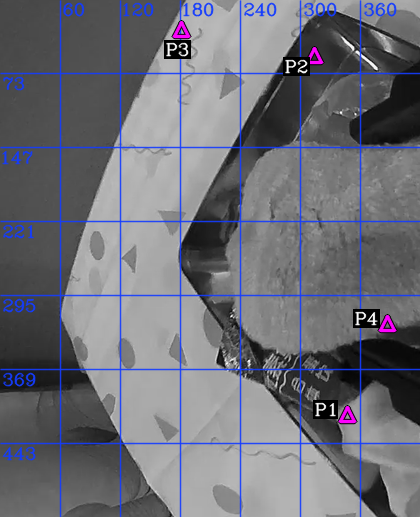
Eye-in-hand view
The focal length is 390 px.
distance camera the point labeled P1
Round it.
~11 cm
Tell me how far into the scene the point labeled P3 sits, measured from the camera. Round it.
~31 cm
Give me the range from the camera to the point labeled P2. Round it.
~18 cm
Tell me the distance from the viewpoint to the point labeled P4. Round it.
~9 cm
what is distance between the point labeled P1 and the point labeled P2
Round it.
~18 cm
